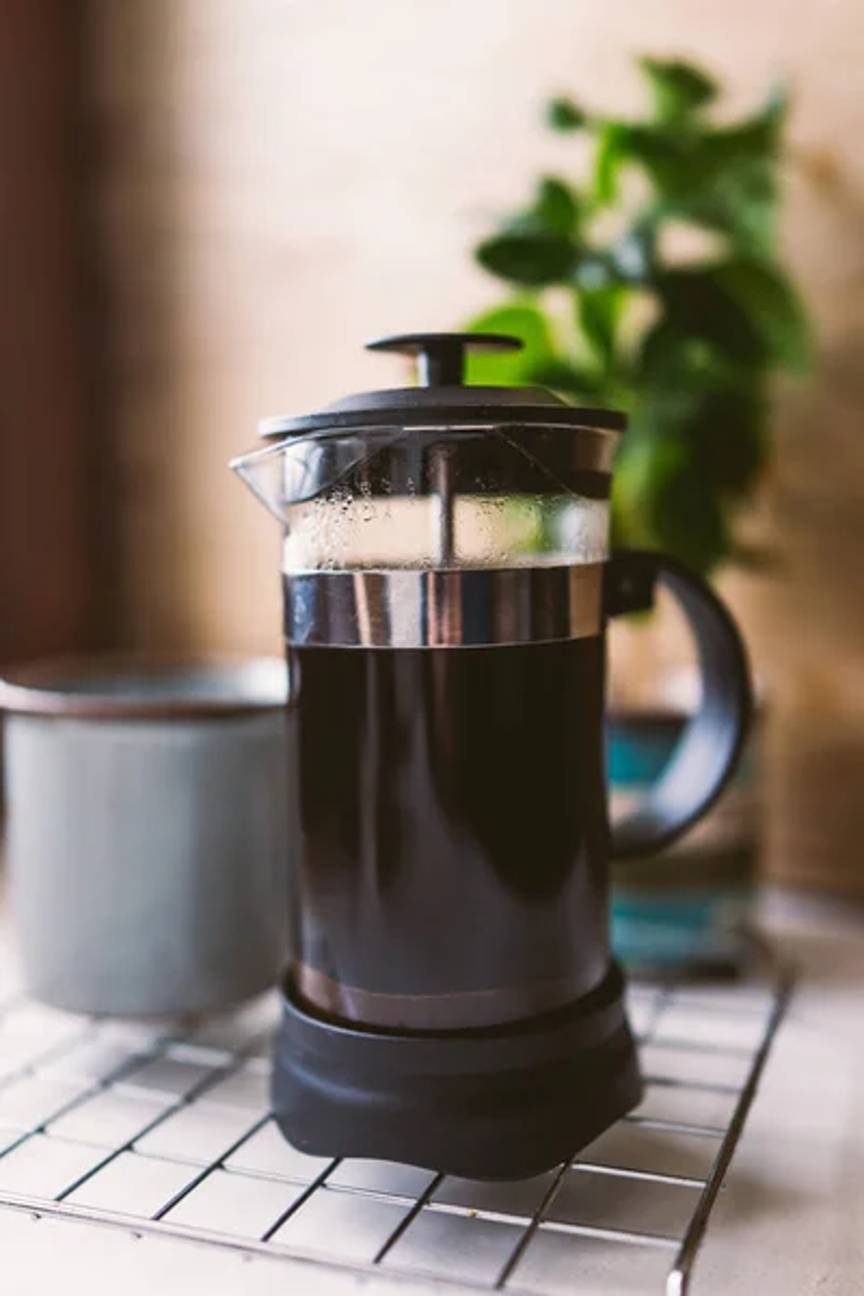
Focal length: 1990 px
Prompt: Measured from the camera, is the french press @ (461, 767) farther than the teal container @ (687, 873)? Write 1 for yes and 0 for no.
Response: 0

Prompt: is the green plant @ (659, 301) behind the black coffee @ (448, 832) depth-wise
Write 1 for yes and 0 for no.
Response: 1

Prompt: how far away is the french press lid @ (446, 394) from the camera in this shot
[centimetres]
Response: I'd say 50.2 centimetres.

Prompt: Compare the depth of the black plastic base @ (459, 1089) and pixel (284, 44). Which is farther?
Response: Looks like pixel (284, 44).

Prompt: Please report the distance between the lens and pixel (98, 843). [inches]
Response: The camera is 23.8 inches from pixel (98, 843).

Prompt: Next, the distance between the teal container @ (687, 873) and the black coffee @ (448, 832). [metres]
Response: Straight line: 0.191 metres.

